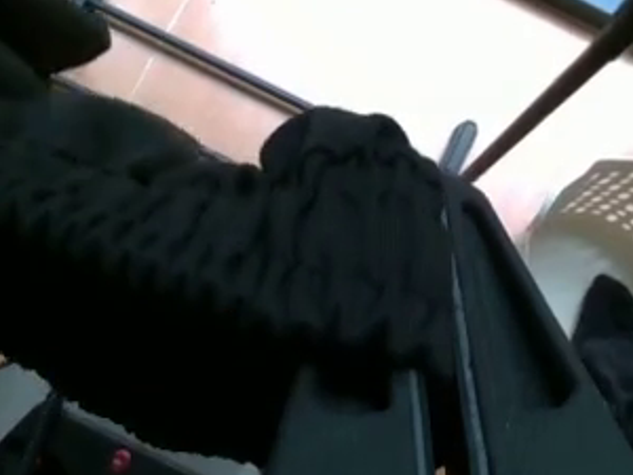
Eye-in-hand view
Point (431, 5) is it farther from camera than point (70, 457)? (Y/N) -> Y
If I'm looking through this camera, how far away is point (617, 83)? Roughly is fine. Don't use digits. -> One hundred twenty-nine centimetres
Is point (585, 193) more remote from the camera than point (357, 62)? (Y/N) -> N
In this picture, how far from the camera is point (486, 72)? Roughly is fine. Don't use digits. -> One hundred twenty-eight centimetres
